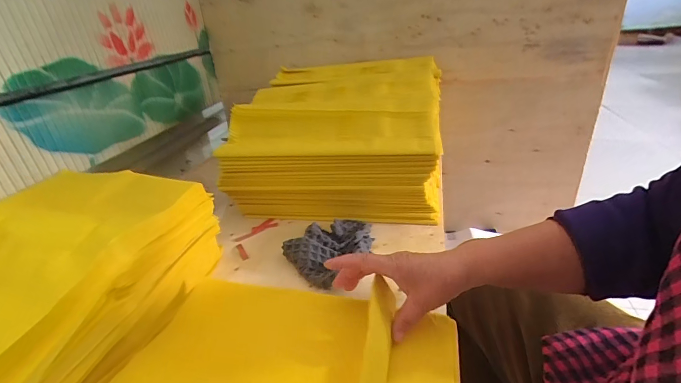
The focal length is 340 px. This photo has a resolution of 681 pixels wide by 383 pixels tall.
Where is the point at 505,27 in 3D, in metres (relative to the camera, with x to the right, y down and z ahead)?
(0.410, -0.408, 0.855)

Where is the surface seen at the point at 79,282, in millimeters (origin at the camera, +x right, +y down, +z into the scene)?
(-257, 90, 338)

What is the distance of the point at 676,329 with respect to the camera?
19.7 cm

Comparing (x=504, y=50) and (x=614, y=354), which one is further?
(x=504, y=50)

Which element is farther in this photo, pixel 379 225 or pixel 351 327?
pixel 379 225

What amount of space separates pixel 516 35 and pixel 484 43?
0.255ft

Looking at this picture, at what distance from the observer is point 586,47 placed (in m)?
0.798

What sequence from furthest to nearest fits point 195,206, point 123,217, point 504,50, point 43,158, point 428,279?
1. point 504,50
2. point 43,158
3. point 195,206
4. point 123,217
5. point 428,279

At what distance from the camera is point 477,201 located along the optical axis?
0.993 m

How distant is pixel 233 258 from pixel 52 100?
1.332 ft

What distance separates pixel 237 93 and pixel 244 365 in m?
0.891

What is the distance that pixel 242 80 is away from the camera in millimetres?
1186

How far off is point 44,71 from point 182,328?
49.9 centimetres

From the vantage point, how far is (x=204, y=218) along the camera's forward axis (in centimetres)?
51.1

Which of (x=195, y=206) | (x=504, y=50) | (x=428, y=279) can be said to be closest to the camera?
(x=428, y=279)

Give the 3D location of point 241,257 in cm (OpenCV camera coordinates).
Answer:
(-16.2, 10.8, 55.8)

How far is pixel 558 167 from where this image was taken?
0.906 m

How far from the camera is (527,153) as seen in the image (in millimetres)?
916

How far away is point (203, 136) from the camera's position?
1090 mm

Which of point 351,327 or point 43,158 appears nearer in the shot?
point 351,327

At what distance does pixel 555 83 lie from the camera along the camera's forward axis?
0.833 metres

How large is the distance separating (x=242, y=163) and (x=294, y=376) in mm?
351

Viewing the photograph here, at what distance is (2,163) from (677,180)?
2.707 ft
